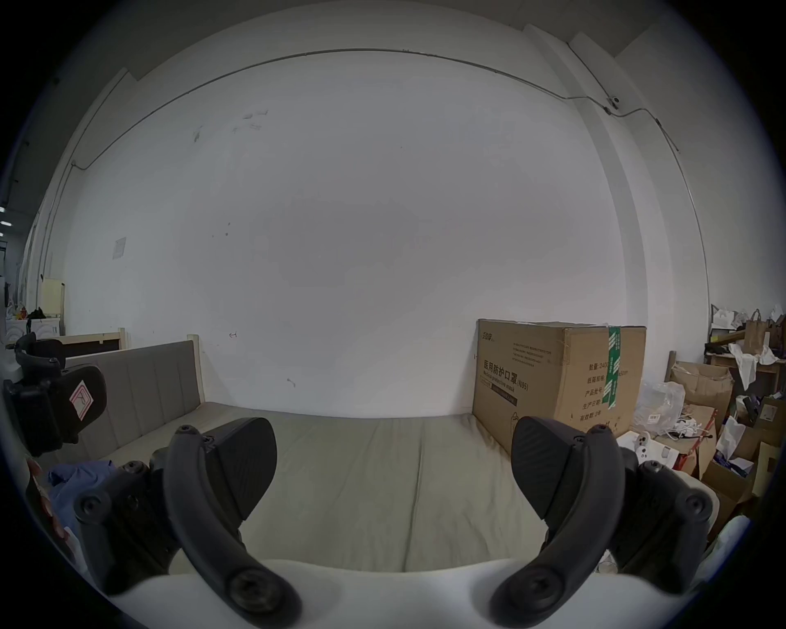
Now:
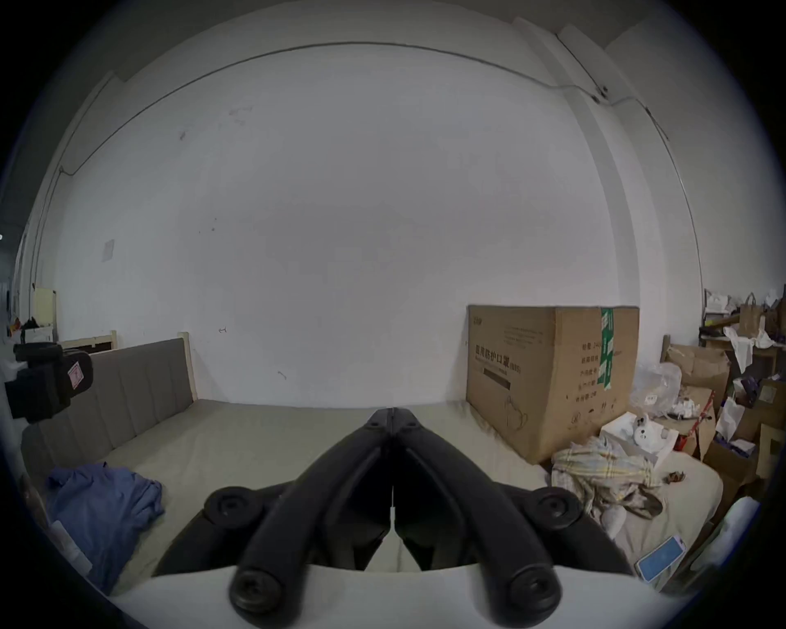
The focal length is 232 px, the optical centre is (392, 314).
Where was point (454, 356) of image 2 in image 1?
[462, 370]
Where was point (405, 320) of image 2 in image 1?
[414, 333]
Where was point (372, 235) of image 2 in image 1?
[385, 247]
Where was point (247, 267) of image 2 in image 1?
[259, 274]
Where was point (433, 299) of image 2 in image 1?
[443, 313]
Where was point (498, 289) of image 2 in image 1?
[507, 304]
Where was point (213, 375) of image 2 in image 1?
[221, 379]
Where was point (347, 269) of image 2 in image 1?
[359, 280]
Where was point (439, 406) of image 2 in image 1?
[445, 419]
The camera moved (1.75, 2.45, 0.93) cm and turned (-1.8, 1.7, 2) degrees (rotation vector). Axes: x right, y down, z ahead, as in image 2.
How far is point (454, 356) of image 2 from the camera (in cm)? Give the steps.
In image 1: (462, 370)
Lens distortion: small
Corrected for the turn = (462, 370) rotated by (1.8, -1.7, -2) degrees = (456, 360)
Parallax in y = 360 - 356 = 4 px, too small to triangulate
Depth ~ 114.1 cm
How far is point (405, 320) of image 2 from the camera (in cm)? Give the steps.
In image 1: (414, 333)
Lens distortion: small
Corrected for the turn = (414, 333) rotated by (1.8, -1.7, -2) degrees = (408, 325)
Parallax in y = 325 - 320 = 5 px, too small to triangulate
Depth ~ 110.7 cm
